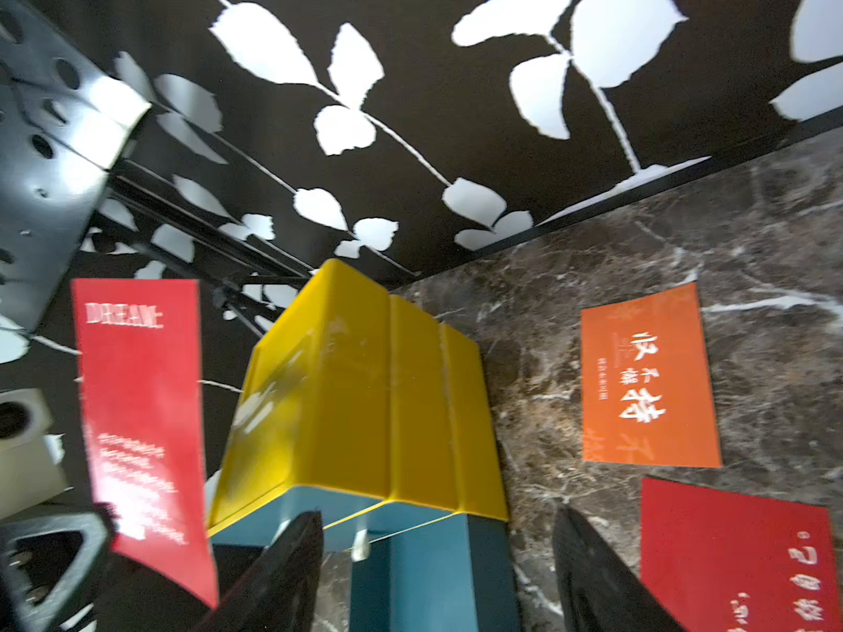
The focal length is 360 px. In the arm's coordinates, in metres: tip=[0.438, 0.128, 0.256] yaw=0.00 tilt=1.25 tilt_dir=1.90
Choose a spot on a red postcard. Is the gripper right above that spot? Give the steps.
Red postcard: pixel (737, 556)
Going straight down, the gripper lands at: (699, 581)
Gap right in the image ≈ 0.026 m
Gap up in the image ≈ 0.011 m
Image right, in the arm's axes = (cos(yaw), sin(yaw)) = (cos(0.00), sin(0.00)) = (1.000, 0.000)
Image up, in the arm's axes = (-sin(yaw), cos(yaw)) = (0.000, 1.000)
Move = gap right * image right + gap up * image up = 0.026 * (1.000, 0.000) + 0.011 * (0.000, 1.000) = (0.026, 0.011) m
Goal = tip + move = (0.438, 0.128) + (0.026, 0.011) = (0.464, 0.139) m
Distance to move = sqrt(0.026^2 + 0.011^2) = 0.028 m
Lined up (within 0.02 m)? 0.028 >= 0.02, so no
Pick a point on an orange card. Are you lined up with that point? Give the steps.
Orange card: pixel (645, 378)
Going straight down, the gripper lands at: (699, 581)
Gap right in the image ≈ 0.014 m (measured parallel to the ground, though from here the point appears left of the landing spot)
Gap up in the image ≈ 0.136 m
Image right, in the arm's axes = (cos(yaw), sin(yaw)) = (cos(0.00), sin(0.00)) = (1.000, 0.000)
Image up, in the arm's axes = (-sin(yaw), cos(yaw)) = (0.000, 1.000)
Move = gap right * image right + gap up * image up = 0.014 * (1.000, 0.000) + 0.136 * (0.000, 1.000) = (0.014, 0.136) m
Goal = tip + move = (0.438, 0.128) + (0.014, 0.136) = (0.452, 0.264) m
Distance to move = sqrt(0.014^2 + 0.136^2) = 0.137 m
Lined up (within 0.02 m)? 0.137 >= 0.02, so no
